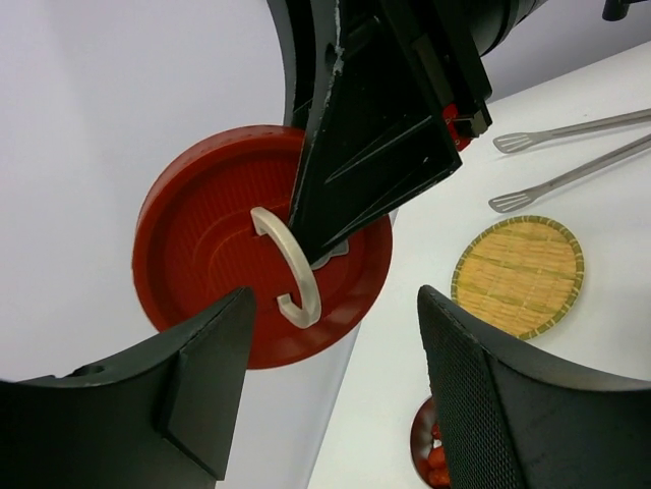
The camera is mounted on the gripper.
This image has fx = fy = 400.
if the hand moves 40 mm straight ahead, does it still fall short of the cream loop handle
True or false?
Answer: False
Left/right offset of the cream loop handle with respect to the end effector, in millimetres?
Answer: 27 mm to the left to line up with the cream loop handle.
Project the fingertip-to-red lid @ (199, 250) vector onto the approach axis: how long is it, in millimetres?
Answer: Close to 23 mm.
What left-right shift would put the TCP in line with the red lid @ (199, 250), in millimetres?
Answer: Around 56 mm to the left.
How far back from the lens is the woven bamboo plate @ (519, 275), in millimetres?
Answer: Close to 516 mm.
